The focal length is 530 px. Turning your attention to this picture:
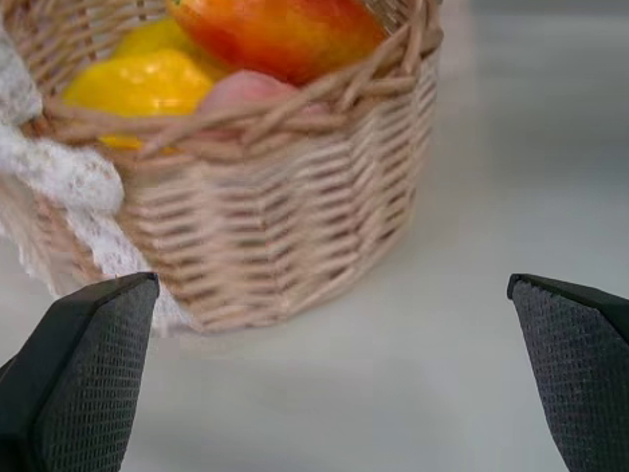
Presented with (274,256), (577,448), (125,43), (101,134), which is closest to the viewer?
(577,448)

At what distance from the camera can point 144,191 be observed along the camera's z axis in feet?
0.53

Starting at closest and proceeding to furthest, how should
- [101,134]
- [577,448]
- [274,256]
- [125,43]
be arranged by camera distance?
[577,448], [101,134], [274,256], [125,43]

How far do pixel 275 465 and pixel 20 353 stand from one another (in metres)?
0.13

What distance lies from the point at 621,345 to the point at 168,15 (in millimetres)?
292

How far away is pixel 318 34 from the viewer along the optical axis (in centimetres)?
22.6

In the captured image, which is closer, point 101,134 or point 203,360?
point 101,134

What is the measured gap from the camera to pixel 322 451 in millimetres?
177

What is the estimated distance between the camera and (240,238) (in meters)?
0.18

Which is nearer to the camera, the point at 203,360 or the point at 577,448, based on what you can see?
the point at 577,448

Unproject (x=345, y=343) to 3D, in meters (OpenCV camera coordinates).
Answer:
(0.012, 0.043, 0.209)

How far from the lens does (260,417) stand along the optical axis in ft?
0.62

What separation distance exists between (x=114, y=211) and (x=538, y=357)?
0.415 feet

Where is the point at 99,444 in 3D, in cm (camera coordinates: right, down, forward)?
(-3.0, 2.9, 7.2)

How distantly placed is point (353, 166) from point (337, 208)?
0.02 m

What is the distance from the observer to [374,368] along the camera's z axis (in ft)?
0.66

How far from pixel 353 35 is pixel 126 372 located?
0.619 feet

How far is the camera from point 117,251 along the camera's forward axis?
0.587 feet

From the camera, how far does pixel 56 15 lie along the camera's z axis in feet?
0.82

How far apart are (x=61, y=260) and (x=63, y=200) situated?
50 mm

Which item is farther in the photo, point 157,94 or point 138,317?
point 157,94

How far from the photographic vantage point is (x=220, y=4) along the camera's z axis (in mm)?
224

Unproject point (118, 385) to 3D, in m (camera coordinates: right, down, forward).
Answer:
(-0.031, 0.023, 0.081)
